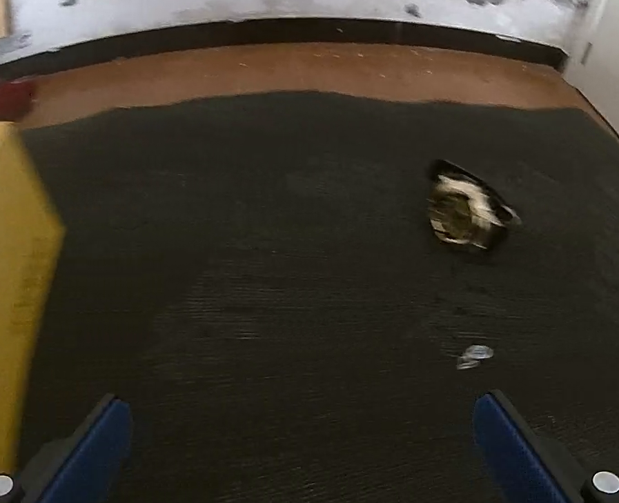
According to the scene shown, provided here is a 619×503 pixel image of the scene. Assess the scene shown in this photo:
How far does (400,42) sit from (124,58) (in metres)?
1.045

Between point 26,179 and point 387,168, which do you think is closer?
point 26,179

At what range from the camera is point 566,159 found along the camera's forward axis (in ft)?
1.277

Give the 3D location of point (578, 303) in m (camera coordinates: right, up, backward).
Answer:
(0.208, -0.037, -0.277)

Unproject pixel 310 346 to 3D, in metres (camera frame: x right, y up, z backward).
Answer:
(0.001, -0.056, -0.247)

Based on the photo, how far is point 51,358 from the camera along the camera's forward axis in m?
0.227

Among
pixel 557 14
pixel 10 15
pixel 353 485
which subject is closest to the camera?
pixel 353 485

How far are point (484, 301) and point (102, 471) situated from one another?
0.842 feet

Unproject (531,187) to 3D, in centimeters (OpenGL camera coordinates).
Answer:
(20.6, 6.2, -35.3)

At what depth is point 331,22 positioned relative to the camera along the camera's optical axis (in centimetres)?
138.9

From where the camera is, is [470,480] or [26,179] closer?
[470,480]

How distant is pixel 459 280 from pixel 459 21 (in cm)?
155.1

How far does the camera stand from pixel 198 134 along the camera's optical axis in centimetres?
36.6

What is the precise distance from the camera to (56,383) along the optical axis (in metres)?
0.217

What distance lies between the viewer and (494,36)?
1467 mm

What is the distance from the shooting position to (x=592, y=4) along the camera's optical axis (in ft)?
4.050

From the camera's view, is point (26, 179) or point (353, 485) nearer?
point (353, 485)

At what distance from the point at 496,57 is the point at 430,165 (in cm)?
159.4

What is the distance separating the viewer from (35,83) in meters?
1.284

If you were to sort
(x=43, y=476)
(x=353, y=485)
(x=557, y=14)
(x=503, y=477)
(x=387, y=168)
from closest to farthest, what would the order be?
(x=43, y=476) → (x=503, y=477) → (x=353, y=485) → (x=387, y=168) → (x=557, y=14)

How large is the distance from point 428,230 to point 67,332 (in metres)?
0.265

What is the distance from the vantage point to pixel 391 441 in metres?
0.213

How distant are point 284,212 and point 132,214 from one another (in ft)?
0.383
